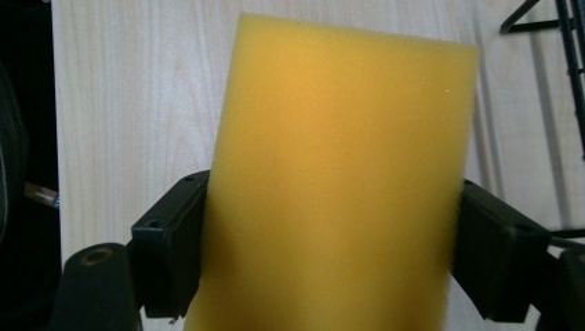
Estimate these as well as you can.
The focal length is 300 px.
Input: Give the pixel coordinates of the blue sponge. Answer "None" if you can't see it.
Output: None
Input: How far does point <145, 179> lie from the point of view of this shot? Answer in a sentence.
Output: It's 0.157 m away.
Input: Under 0.1 m from the camera, the yellow sponge @ <341, 171>? Reply YES or NO. Answer "None" if you can't see it.
Output: YES
